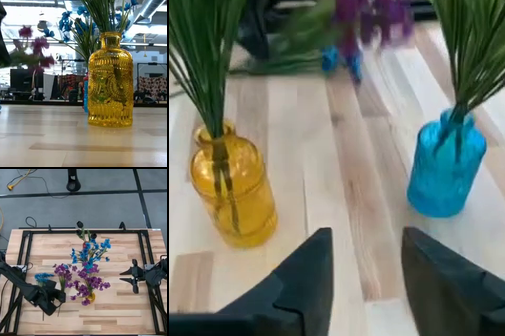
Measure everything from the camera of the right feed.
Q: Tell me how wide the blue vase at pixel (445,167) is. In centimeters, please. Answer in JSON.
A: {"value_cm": 6.1}
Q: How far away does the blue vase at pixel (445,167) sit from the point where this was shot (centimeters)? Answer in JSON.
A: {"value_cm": 31.2}
